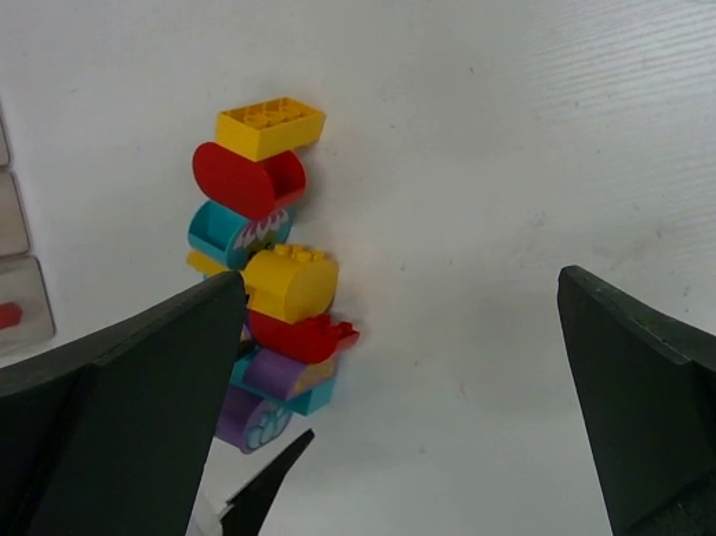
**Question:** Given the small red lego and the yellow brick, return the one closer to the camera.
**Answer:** The yellow brick

